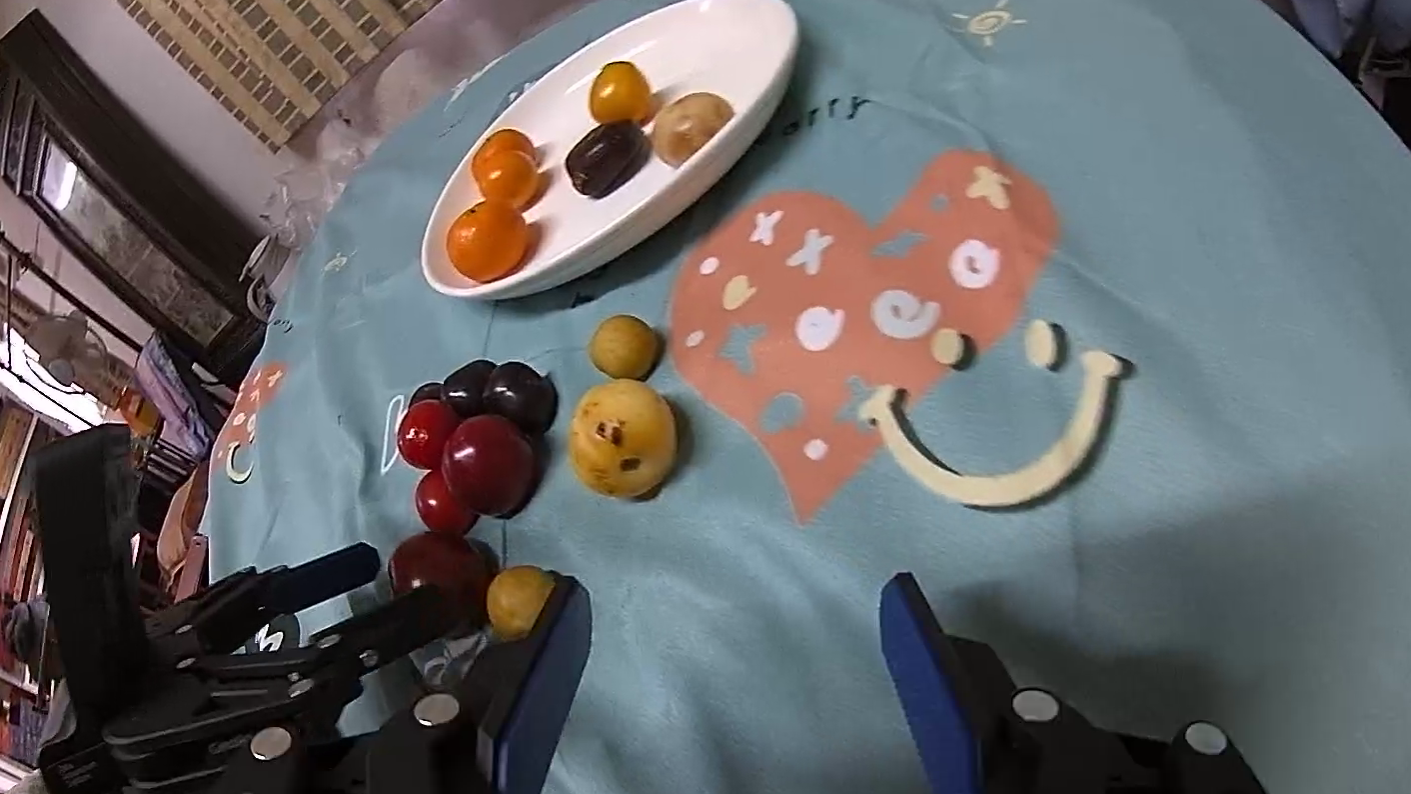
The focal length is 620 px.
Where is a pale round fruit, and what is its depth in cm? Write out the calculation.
Location: (623, 426)
Edge pixels: (623, 379), (623, 497)
Size in pixels = 497 - 379 = 118 px
Actual size: about 3.8 cm
Distance from the camera = focal length * actual size / size in pixels = 620 * 3.8 / 118 = 20.0 cm
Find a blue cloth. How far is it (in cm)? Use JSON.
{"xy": [1222, 548], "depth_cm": 11.3}
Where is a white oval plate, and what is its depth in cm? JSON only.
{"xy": [733, 43], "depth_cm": 31.5}
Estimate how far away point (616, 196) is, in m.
0.297
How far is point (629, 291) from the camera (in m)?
0.263
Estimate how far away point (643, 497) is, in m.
0.208
